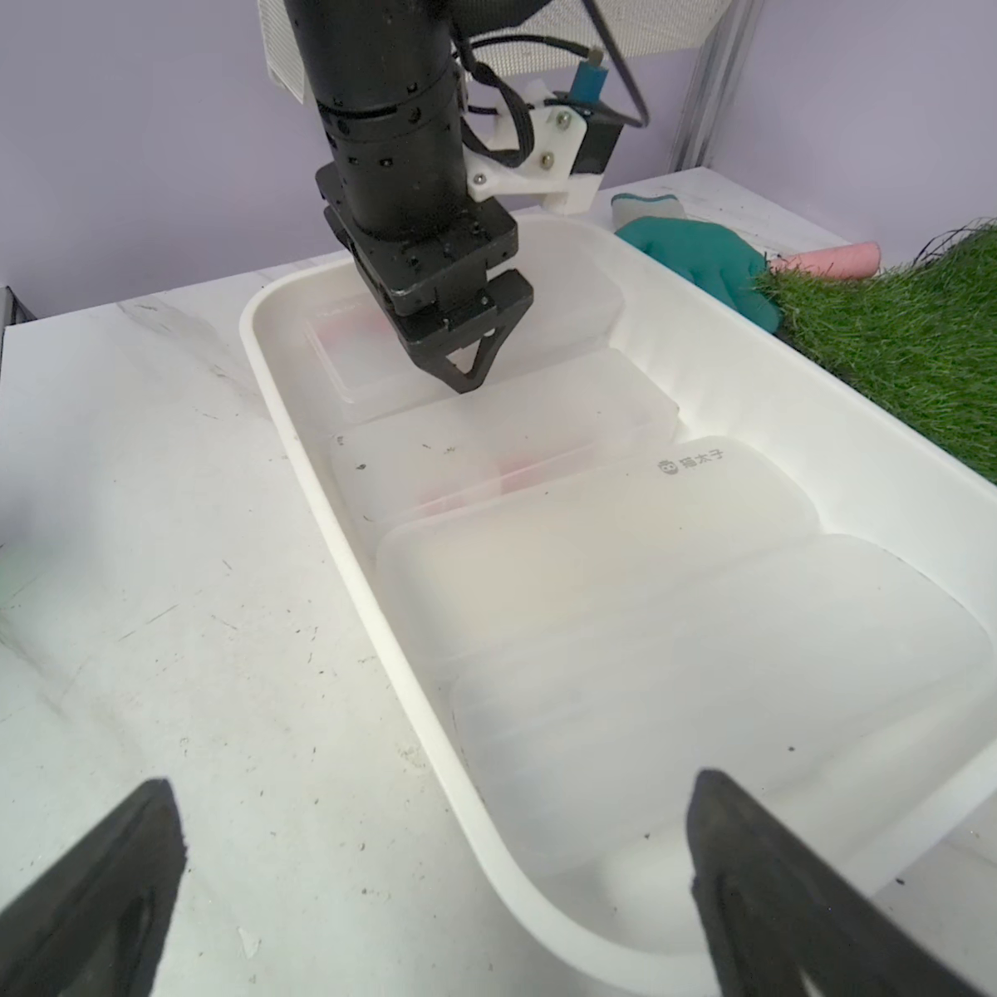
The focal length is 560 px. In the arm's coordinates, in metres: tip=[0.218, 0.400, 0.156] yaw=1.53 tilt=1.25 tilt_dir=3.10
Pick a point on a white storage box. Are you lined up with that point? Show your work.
White storage box: pixel (889, 466)
Spot straight below the gripper: (421, 944)
Offset right in the image ≈ 0.209 m
Offset up in the image ≈ 0.156 m
Image right, in the arm's axes = (cos(yaw), sin(yaw)) = (cos(1.53), sin(1.53)) = (0.041, 0.999)
Image up, in the arm's axes = (-sin(yaw), cos(yaw)) = (-0.999, 0.041)
Move = offset right × image right + offset up × image up = 0.209 × (0.041, 0.999) + 0.156 × (-0.999, 0.041) = (-0.147, 0.215) m
Target = tip + move = (0.218, 0.400) + (-0.147, 0.215) = (0.071, 0.615) m
Length of the move = √((-0.147)² + 0.215²) = 0.260 m
Lined up (within 0.02 m)? 0.260 ≥ 0.02, so no
